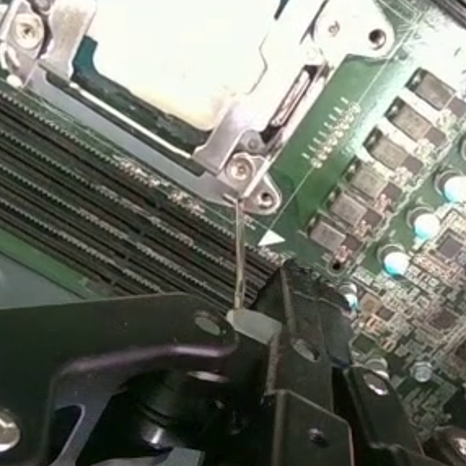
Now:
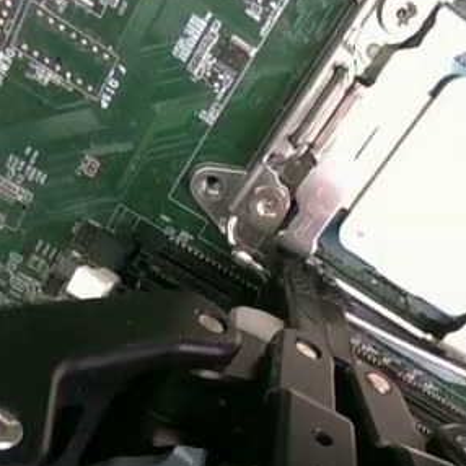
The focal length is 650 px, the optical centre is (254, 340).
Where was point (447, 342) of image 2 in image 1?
[198, 160]
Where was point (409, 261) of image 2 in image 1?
[147, 80]
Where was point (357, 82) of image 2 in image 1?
out of view
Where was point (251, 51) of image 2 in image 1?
out of view
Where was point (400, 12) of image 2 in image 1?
out of view
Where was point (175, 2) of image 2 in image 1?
out of view
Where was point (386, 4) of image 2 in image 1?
out of view
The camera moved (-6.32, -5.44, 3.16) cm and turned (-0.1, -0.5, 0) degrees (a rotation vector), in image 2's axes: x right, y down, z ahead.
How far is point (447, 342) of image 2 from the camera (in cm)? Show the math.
Same point in image 1: (198, 160)
Lens distortion: small
Without the rotation = (198, 160) rotated by (0.1, 0.5, 0) degrees = (204, 159)
Disparity in x = 204 − 447 = -243 px
Pixels from centre = 204 − 254 = -50 px
Depth = (focal length × move right − pixels from centre × move ahead) / disparity = (650 × (-6.32) − (-50) × 3.16) / (-243) = (-4108 − (-158)) / (-243) = -3950 / (-243) = 16.3 cm
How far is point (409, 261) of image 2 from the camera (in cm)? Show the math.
Same point in image 1: (147, 80)
Lens distortion: small
Without the rotation = (147, 80) rotated by (0.1, 0.5, 0) degrees = (153, 79)
Disparity in x = 153 − 409 = -256 px
Pixels from centre = 153 − 254 = -101 px
Depth = (focal length × move right − pixels from centre × move ahead) / disparity = (650 × (-6.32) − (-101) × 3.16) / (-256) = (-4108 − (-319.16)) / (-256) = -3788.84 / (-256) = 14.8 cm
